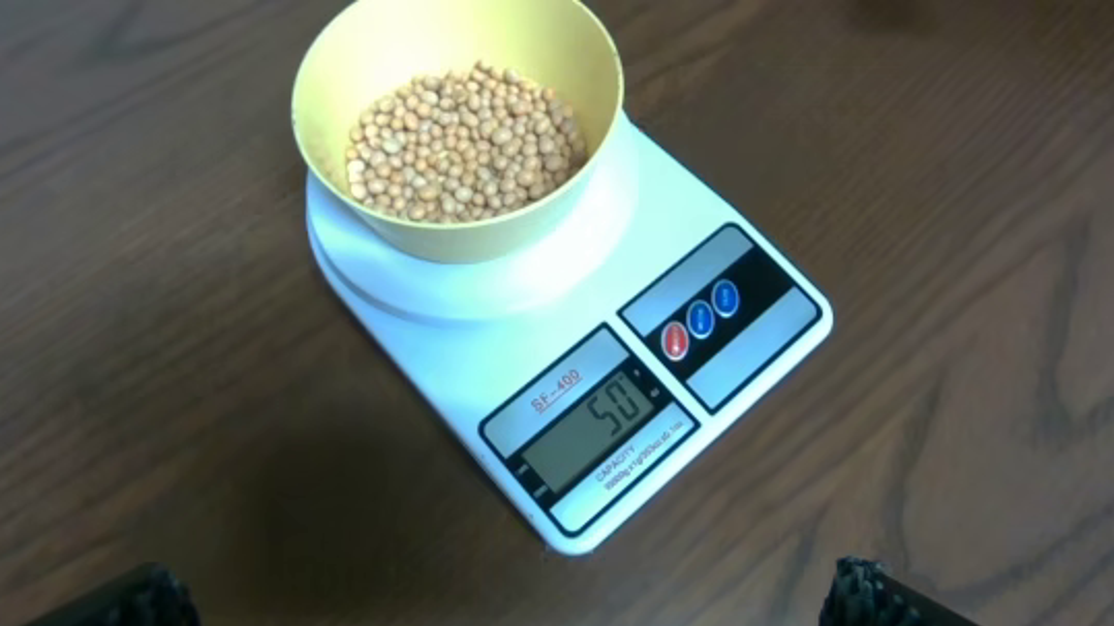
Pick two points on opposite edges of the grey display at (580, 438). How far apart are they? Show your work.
Physical size ≈ 5.1 cm
Edge pixels: (539, 474), (638, 389)
Size in the image = sqrt((638 - 539)^2 + (474 - 389)^2) = 130 px
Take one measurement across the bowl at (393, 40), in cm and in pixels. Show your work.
Physical size ≈ 11.3 cm
Edge pixels: (294, 131), (612, 131)
Size in the image = 612 - 294 = 318 px
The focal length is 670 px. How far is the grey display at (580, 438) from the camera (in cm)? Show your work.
Depth = focal length * physical size / size in the image = 670 * 5.1 / 130 = 26.3 cm
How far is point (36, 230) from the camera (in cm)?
32.5
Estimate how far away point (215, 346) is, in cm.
29.6
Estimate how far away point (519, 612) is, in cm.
24.8
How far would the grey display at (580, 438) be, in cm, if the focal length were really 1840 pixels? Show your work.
Depth = focal length * physical size / size in the image = 1840 * 5.1 / 130 = 72.2 cm
